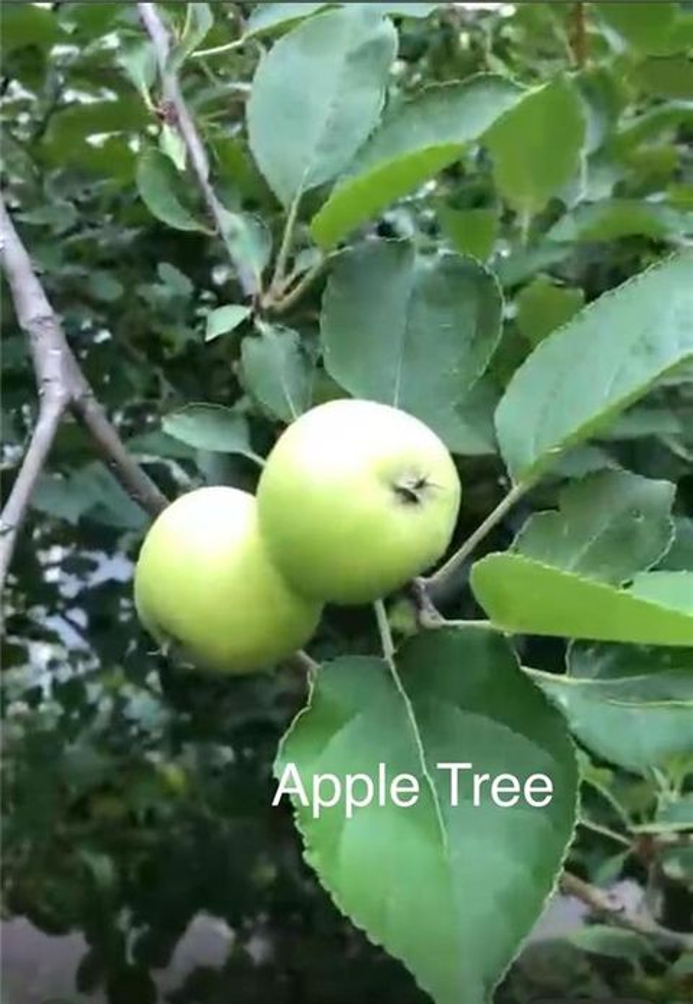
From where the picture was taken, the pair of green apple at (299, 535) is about 582 mm away.
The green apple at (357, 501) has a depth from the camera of 579 mm.
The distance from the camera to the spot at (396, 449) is 586 mm.
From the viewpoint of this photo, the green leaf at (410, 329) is 658 mm away.
